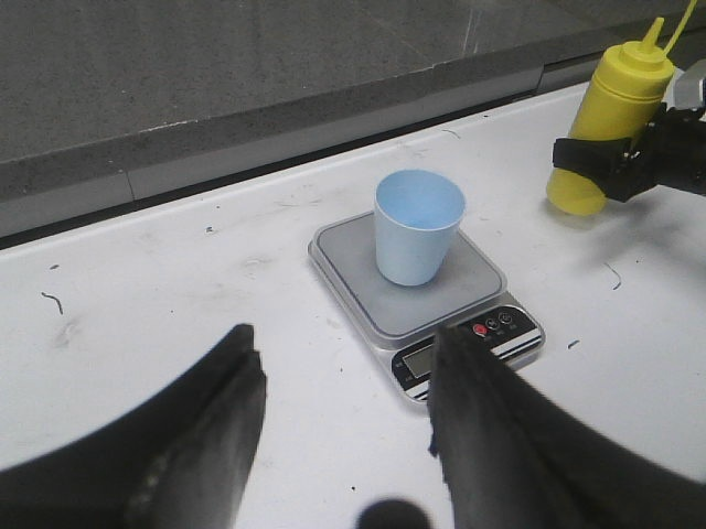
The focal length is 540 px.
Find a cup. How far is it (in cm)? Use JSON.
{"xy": [420, 206], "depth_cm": 47.9}
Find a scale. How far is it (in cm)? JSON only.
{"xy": [398, 319], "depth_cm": 45.4}
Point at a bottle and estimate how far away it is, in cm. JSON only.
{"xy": [633, 72], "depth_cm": 46.7}
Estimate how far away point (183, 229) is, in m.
0.565
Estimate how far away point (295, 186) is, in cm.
62.3
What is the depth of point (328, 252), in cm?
50.2
